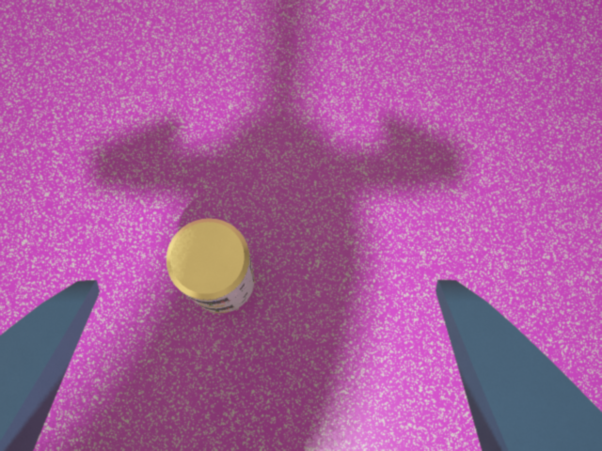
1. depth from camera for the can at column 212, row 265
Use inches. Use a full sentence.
The can at column 212, row 265 appears at a camera distance of 16.7 inches.
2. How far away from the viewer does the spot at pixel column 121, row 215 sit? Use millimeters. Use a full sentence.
The distance from the camera to the spot at pixel column 121, row 215 is 556 millimeters.
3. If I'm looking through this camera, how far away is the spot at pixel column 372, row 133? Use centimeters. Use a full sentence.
Relative to the camera, the spot at pixel column 372, row 133 sits at a depth of 59.3 centimeters.
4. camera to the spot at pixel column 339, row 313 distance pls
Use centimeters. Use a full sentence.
The spot at pixel column 339, row 313 is at a depth of 54.2 centimeters.
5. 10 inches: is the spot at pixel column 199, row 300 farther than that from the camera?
yes
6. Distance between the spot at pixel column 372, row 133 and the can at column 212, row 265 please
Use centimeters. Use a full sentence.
As the crow flies, the spot at pixel column 372, row 133 to the can at column 212, row 265 is 26.1 centimeters.
